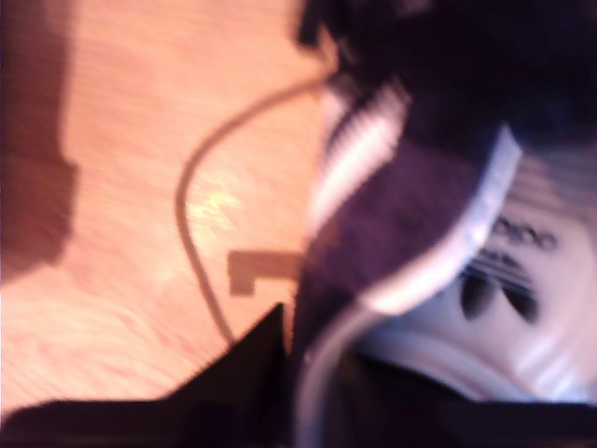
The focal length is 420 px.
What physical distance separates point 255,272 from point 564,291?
10.7cm

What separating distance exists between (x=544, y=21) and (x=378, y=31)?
51 mm

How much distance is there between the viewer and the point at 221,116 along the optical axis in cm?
15.2

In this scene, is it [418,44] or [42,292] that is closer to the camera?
[418,44]

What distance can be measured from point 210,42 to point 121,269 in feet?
0.305

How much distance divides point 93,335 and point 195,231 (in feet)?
0.214

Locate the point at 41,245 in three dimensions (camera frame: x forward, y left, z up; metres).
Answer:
(0.172, 0.106, -0.009)

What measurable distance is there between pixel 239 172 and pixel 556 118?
107 mm

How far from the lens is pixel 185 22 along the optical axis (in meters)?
0.146

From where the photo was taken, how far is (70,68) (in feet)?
0.508

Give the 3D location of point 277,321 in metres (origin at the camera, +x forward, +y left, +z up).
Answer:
(0.115, 0.007, -0.027)

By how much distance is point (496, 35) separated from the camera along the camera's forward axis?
0.135 meters

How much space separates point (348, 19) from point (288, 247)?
0.265ft

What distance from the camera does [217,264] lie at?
0.164 m

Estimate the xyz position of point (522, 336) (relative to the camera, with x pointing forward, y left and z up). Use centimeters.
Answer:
(14.3, -7.3, -3.8)

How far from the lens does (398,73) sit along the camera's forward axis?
137mm

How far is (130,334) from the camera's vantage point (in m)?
0.176

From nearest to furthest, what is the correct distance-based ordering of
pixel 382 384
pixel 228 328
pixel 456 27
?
pixel 382 384, pixel 456 27, pixel 228 328

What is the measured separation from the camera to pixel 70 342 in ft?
0.590

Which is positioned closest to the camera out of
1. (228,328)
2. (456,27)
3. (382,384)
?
(382,384)

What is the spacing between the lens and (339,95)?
0.143m

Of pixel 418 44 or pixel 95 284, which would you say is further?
pixel 95 284
